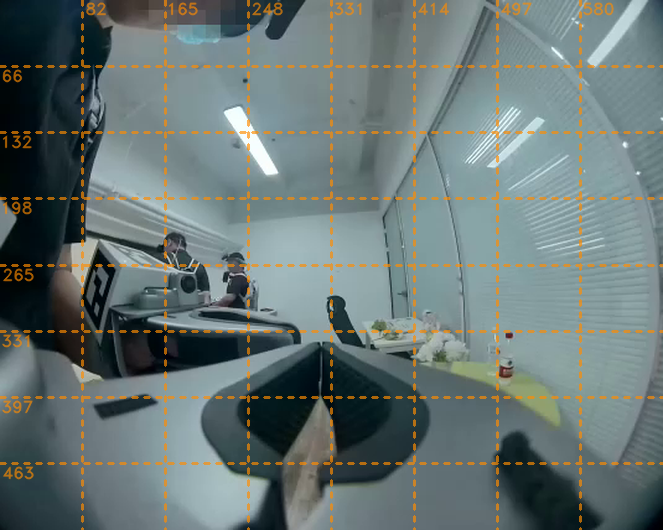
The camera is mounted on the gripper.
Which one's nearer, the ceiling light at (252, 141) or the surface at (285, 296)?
ceiling light at (252, 141)
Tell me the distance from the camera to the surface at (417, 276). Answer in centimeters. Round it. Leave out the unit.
196
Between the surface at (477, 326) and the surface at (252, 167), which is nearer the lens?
surface at (477, 326)
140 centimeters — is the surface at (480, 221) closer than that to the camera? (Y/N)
Y
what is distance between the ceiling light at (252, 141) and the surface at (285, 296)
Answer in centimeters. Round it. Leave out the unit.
265
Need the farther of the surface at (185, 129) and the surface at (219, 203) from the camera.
surface at (219, 203)
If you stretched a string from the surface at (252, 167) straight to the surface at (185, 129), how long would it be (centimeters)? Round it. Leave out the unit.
131
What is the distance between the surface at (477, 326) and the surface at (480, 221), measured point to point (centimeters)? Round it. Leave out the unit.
65
